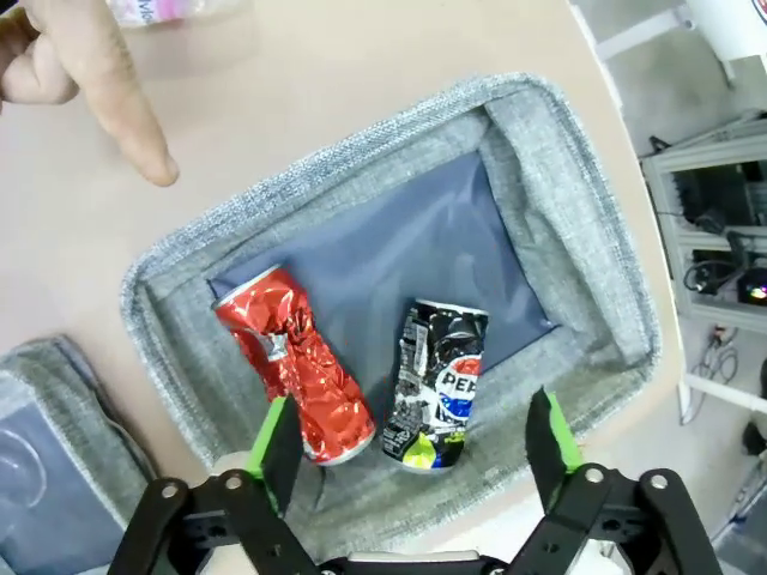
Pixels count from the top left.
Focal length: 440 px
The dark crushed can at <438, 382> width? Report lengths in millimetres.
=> Somewhere near 53 millimetres.
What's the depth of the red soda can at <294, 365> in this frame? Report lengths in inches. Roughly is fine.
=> Estimated at 10 inches.
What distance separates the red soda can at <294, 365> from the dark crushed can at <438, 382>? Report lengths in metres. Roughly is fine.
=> About 0.09 metres, straight-line.
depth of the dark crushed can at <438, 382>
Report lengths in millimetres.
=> It's roughly 271 millimetres from the lens.
